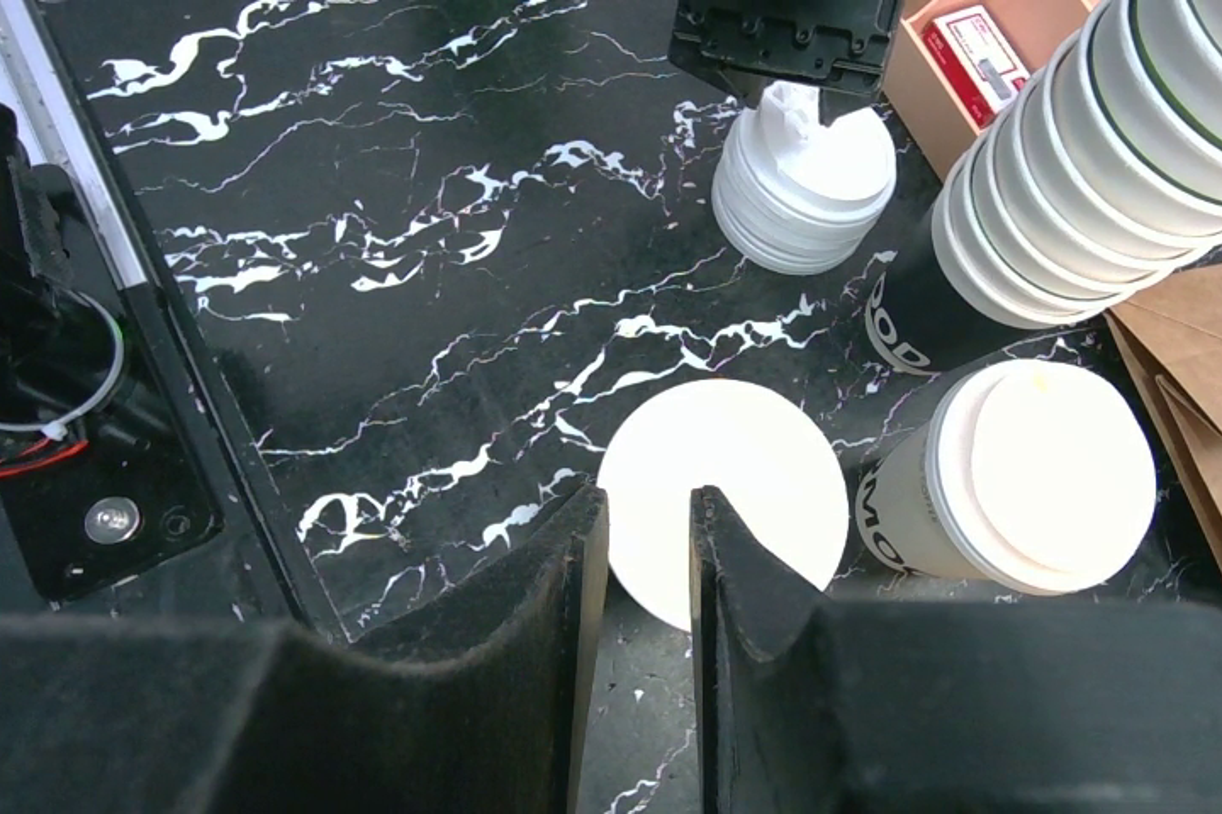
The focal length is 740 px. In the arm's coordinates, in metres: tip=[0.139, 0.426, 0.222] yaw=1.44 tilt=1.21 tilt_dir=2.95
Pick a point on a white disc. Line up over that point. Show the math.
White disc: at (725, 450)
Where the gripper would land: (609, 561)
Gap right in the image ≈ 0.037 m
Gap up in the image ≈ 0.035 m
Image right, in the arm's axes = (cos(yaw), sin(yaw)) = (cos(1.44), sin(1.44)) = (0.130, 0.991)
Image up, in the arm's axes = (-sin(yaw), cos(yaw)) = (-0.991, 0.130)
Move = gap right × image right + gap up × image up = 0.037 × (0.130, 0.991) + 0.035 × (-0.991, 0.130) = (-0.030, 0.041) m
New position = tip + move = (0.139, 0.426) + (-0.030, 0.041) = (0.109, 0.467) m
Distance to move = √((-0.030)² + 0.041²) = 0.051 m
Lined up before the move (within 0.02 m)? 0.051 ≥ 0.02, so no
